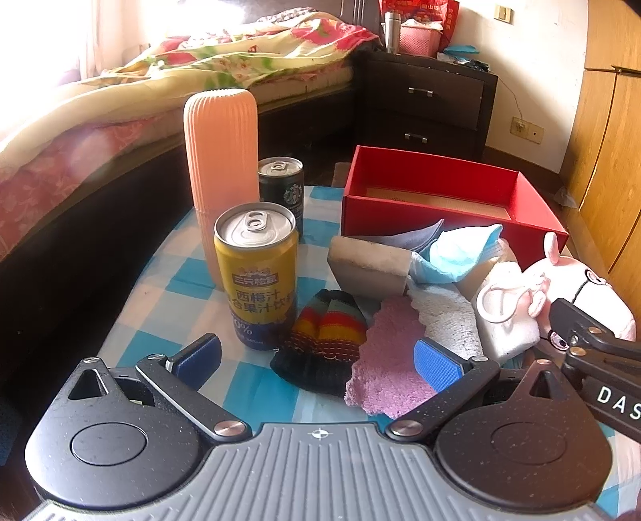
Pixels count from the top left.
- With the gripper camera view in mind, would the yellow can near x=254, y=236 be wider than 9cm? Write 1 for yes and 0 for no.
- 0
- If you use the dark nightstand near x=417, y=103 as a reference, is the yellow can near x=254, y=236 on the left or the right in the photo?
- left
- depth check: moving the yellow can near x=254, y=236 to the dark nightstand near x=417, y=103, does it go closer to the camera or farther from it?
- farther
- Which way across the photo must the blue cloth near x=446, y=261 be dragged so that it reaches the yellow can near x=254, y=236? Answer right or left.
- left
